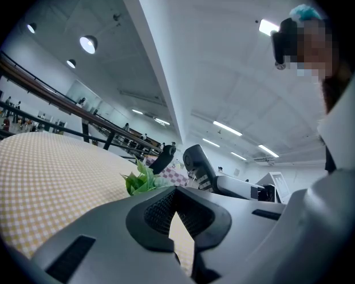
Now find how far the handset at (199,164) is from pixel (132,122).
24.0 ft or so.
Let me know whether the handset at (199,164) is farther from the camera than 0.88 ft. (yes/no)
No
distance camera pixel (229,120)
12.3 ft, roughly.
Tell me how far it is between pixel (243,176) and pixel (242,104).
Looks like 17.4 ft.
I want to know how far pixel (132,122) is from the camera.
Pixel (132,122) sits about 20.7 ft away.
